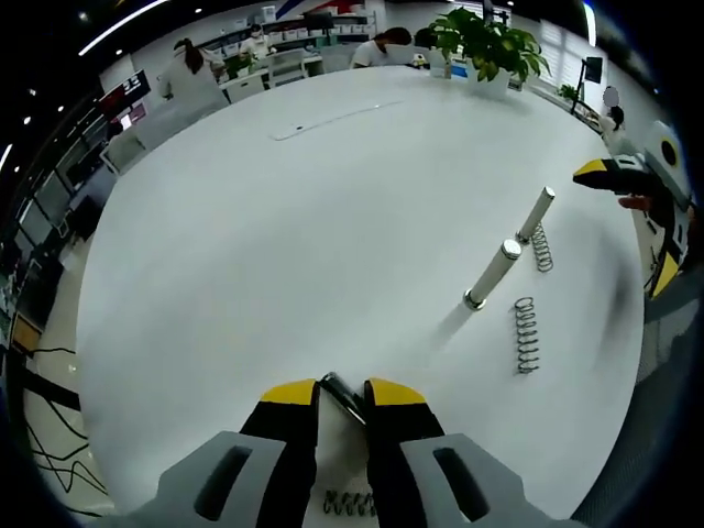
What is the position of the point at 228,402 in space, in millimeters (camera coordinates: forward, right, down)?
(122, -78, 85)

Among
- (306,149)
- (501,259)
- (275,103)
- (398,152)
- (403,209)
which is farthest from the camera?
(275,103)

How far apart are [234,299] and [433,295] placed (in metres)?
0.147

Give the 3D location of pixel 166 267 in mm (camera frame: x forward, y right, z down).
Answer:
(193, -191, -6)

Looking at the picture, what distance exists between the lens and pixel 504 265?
0.333 ft

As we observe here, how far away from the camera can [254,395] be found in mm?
125

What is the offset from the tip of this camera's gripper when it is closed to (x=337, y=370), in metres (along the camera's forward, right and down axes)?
(0.016, -0.009, 0.000)

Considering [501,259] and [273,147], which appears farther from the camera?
[273,147]

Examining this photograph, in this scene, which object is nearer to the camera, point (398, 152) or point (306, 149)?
point (398, 152)

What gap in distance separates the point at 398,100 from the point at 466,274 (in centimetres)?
45.2

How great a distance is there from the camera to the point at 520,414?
0.097 meters

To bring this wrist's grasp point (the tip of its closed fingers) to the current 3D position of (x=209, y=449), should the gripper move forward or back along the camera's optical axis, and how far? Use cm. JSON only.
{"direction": "back", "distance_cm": 6.9}

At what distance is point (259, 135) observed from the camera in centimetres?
34.8

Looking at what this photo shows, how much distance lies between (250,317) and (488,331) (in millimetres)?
167

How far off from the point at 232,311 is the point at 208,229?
11.3 centimetres

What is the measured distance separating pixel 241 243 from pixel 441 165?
0.234 meters

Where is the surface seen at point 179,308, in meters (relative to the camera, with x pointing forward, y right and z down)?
(0.164, -0.146, 0.031)

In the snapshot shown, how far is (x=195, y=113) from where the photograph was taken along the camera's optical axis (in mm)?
682

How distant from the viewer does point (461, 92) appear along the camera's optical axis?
1.581 feet

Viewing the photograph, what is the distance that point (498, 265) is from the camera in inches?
4.12

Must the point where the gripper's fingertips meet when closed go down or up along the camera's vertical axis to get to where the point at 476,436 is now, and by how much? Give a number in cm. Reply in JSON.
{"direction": "down", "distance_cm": 3.8}

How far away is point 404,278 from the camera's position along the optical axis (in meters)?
0.161

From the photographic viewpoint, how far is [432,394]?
0.117 m

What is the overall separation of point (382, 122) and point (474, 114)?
0.236 metres

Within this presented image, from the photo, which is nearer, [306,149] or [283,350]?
[283,350]

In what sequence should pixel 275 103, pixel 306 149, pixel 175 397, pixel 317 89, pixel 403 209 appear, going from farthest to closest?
pixel 317 89 > pixel 275 103 > pixel 306 149 > pixel 403 209 > pixel 175 397

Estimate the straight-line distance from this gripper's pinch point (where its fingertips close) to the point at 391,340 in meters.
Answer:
0.037
